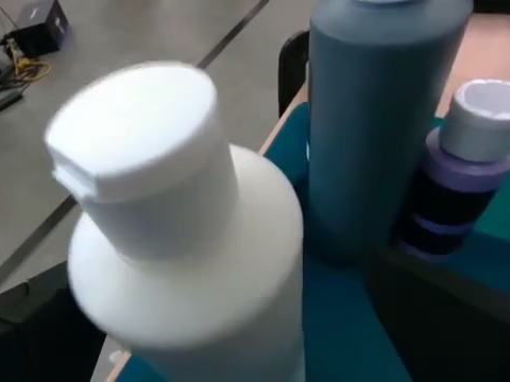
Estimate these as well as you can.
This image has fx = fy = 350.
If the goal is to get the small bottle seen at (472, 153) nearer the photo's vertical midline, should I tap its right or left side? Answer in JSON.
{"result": "right"}
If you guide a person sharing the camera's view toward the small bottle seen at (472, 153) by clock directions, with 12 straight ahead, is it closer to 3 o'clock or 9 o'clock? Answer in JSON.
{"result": "3 o'clock"}
